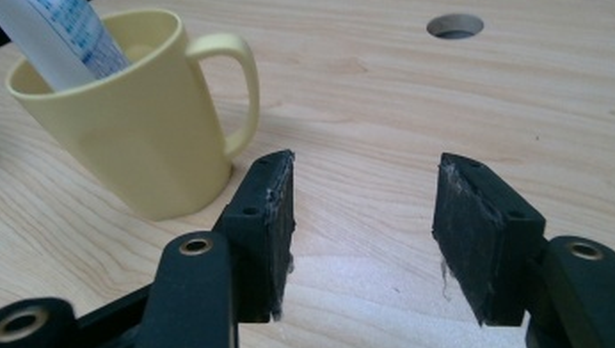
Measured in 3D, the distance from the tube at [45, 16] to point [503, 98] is 0.260 m.
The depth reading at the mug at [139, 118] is 0.189 m.
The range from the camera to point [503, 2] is 0.350 m.
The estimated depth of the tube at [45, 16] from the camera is 0.155 m.
